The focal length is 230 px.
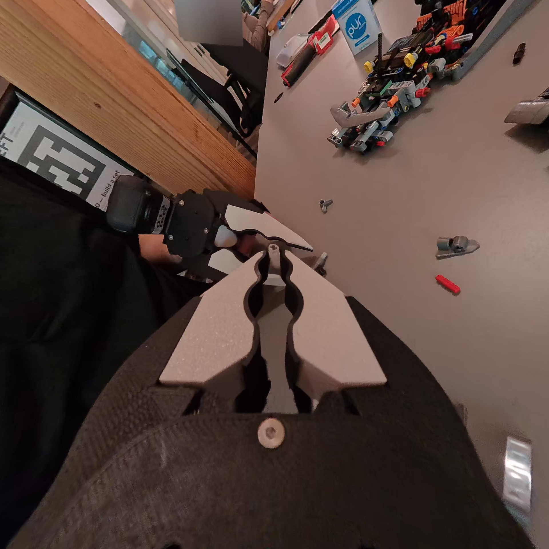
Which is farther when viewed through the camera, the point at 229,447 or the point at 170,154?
the point at 170,154

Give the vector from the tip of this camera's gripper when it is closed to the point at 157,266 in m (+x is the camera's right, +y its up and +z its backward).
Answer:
(-0.172, -0.003, -0.183)

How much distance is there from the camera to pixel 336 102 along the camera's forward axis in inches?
15.12

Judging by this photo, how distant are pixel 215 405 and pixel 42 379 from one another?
0.23m

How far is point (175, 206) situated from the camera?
254mm

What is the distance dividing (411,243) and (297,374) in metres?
0.16

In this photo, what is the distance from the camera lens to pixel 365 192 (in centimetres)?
24.6

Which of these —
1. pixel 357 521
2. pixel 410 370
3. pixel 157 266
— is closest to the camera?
pixel 357 521

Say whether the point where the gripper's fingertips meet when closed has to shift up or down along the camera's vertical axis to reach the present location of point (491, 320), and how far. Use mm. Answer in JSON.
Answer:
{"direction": "down", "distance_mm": 41}

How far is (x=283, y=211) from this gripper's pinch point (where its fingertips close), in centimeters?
21.0

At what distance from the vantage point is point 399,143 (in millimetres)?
243

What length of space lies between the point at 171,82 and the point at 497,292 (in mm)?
4918

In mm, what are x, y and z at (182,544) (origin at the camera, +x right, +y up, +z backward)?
(-15, -43, -37)

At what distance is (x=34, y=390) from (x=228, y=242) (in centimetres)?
20.9

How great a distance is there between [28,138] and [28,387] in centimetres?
72.8

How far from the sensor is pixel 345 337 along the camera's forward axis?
0.08m

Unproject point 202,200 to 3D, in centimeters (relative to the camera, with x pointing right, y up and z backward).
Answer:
(-7.8, 8.0, -24.9)

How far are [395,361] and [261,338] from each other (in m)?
0.20

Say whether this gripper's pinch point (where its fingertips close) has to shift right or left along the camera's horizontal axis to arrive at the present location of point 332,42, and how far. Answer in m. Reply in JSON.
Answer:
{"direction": "right", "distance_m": 0.134}

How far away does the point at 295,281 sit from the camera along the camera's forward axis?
0.339ft

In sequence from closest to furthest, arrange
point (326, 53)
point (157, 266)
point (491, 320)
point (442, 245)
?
1. point (491, 320)
2. point (442, 245)
3. point (157, 266)
4. point (326, 53)

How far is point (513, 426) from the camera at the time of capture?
0.361 feet

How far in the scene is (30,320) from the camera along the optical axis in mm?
202

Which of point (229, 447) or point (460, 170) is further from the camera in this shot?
point (460, 170)

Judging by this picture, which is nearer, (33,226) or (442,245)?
(442,245)

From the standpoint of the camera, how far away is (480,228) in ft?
0.51

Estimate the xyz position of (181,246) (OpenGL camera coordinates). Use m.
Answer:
(-0.102, 0.030, -0.254)
